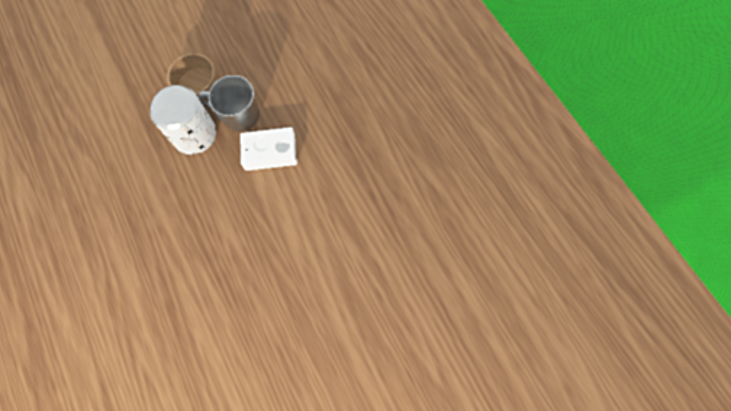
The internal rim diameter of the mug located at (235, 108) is 0.07 m.
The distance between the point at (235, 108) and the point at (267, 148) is 0.10 m.
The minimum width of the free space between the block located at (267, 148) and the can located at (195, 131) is 0.05 m.
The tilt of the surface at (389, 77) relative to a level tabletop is 0°.
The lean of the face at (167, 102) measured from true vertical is 90°.
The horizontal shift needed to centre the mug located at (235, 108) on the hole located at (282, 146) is 0.10 m.
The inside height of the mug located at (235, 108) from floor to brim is 0.06 m.
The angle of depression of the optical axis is 73°.
